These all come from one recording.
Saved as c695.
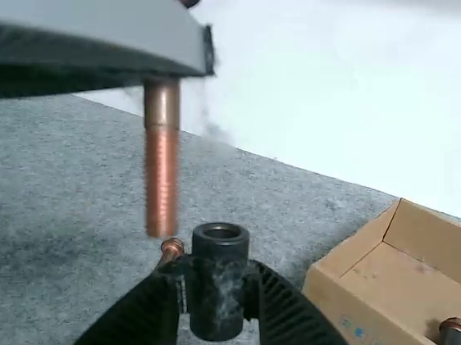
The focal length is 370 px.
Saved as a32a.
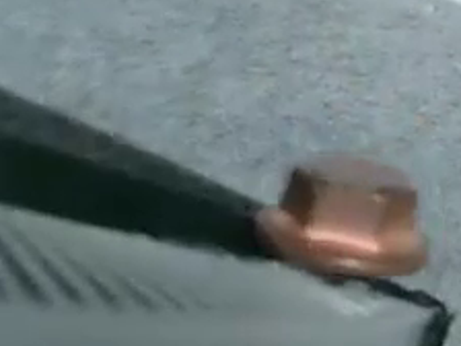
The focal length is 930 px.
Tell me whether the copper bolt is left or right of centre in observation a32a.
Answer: Right.
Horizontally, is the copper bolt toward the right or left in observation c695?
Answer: Left.
